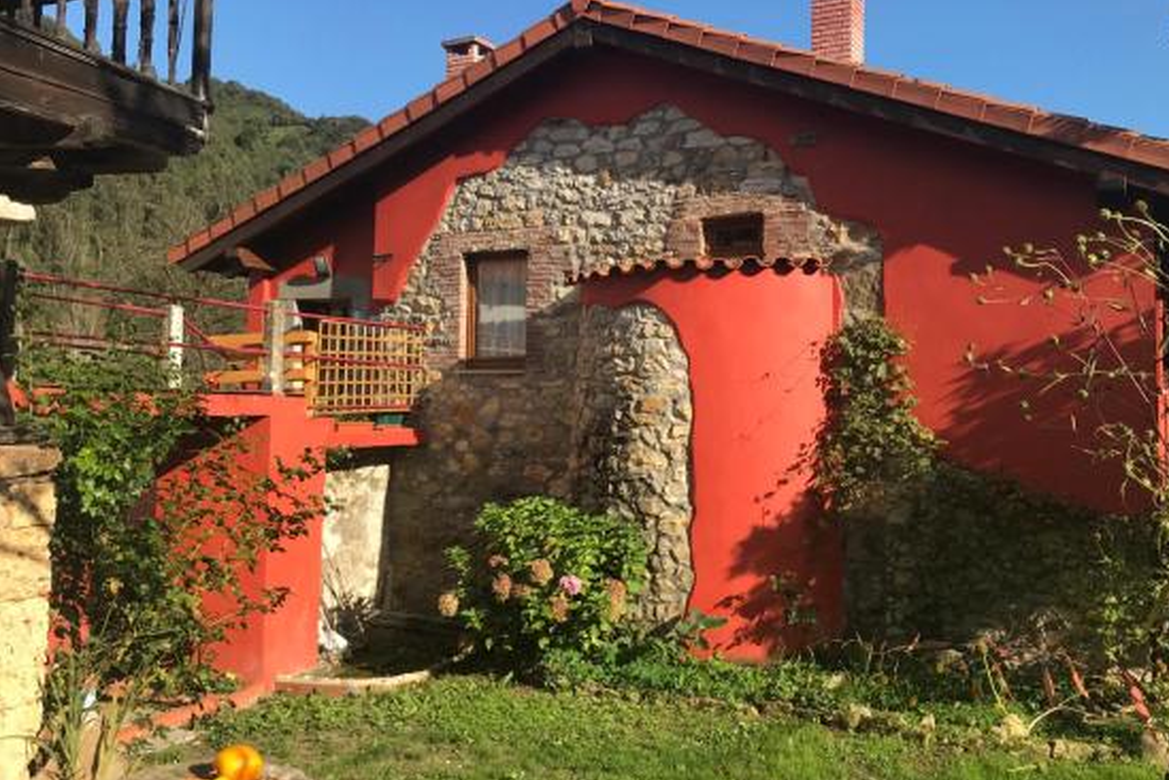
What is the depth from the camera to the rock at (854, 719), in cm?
638.3
